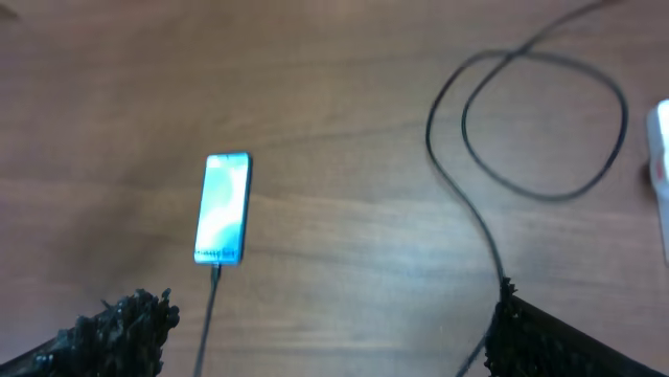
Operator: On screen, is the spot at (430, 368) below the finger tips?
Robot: Yes.
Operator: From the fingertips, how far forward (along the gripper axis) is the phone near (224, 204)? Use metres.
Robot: 0.359 metres ahead.
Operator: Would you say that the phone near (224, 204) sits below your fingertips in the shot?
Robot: No.
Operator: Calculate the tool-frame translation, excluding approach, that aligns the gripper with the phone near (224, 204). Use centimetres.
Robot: The gripper should go 15.7 centimetres to the left and 15.4 centimetres down.
